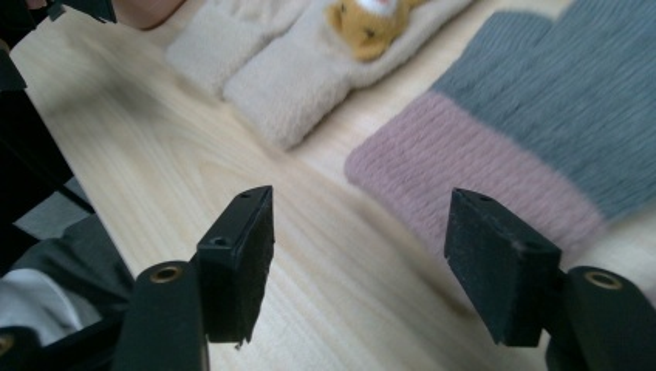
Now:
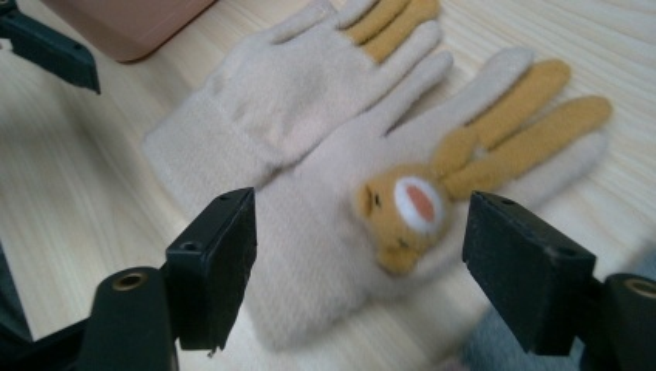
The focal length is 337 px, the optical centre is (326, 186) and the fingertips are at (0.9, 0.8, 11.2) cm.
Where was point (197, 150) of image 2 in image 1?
[206, 43]
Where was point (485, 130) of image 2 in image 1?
out of view
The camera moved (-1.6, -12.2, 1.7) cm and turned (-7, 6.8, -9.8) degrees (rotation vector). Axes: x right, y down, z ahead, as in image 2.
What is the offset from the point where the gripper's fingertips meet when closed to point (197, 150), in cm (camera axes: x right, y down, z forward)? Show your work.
Same point in image 1: (206, 43)
Lens distortion: small
Without the rotation = (206, 43) rotated by (7, -6.8, 9.8) degrees = (182, -42)
Parallax in y = -42 - 150 = -192 px
Pixels from centre = -42 - 186 = -228 px
Depth = (focal length * move down - pixels from centre * move ahead) / parallax = (337 * (-12.2) - (-228) * 1.7) / (-192) = (-4111.4 - (-387.6)) / (-192) = -3723.8 / (-192) = 19.4 cm
Right of the camera = (x - centre x) * depth / focal length = (197 - 326) * 19.4 / 337 = -7.4 cm
Down from the camera = (y - centre y) * depth / focal length = (150 - 186) * 19.4 / 337 = -2.1 cm
From the fingertips = (right, down, depth) - fingertips = (-7.4, -2.1, 19.4) - (0.9, 0.8, 11.2) = (-8.3, -2.9, 8.2) cm
Between the fingers? no
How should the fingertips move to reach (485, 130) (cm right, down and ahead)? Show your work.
Same point in image 1: out of view, so can't triangulate
Estimated depth: about 16.5 cm
Right of the camera = (x - centre x) * depth / focal length = (485 - 326) * 16.5 / 337 = 7.8 cm
Down from the camera = (y - centre y) * depth / focal length = (130 - 186) * 16.5 / 337 = -2.7 cm
From the fingertips = (right, down, depth) - fingertips = (7.8, -2.7, 16.5) - (0.9, 0.8, 11.2) = (6.9, -3.5, 5.3) cm
Between the fingers? no
